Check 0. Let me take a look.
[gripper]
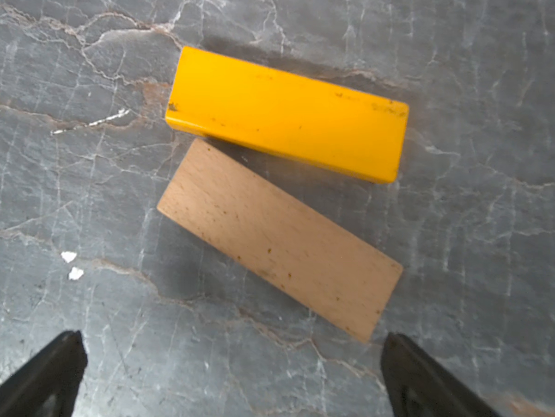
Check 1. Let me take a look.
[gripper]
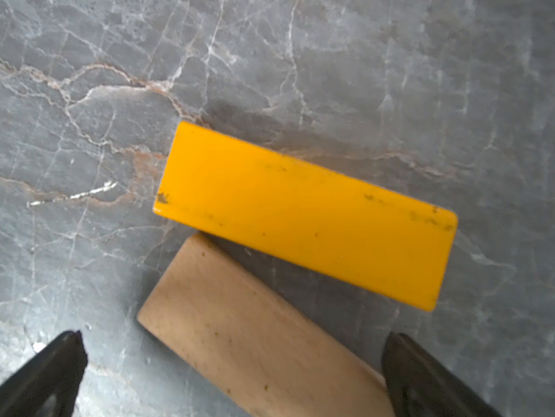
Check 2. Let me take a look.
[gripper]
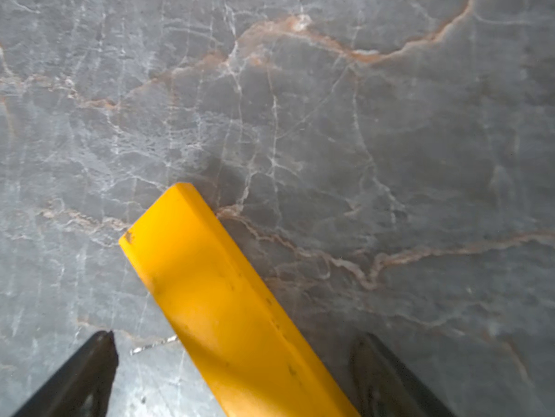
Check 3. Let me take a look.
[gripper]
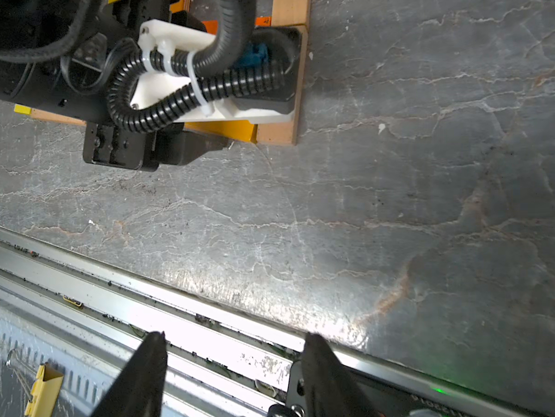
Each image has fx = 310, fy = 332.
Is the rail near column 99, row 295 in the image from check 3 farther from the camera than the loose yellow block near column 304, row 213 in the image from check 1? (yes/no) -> Yes.
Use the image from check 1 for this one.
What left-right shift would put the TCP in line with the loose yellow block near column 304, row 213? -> Right: 0.8 in.
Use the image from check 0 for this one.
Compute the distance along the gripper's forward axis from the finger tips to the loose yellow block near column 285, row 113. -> 2.0 in.
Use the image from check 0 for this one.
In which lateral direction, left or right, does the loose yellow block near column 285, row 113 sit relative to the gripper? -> Right.
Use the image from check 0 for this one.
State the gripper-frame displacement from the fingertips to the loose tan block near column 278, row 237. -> Right: 0.5 in, up: 0.7 in, forward: 1.1 in.
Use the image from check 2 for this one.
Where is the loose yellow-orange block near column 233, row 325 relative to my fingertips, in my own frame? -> Left: 0.1 in, up: 0.5 in, back: 0.1 in.
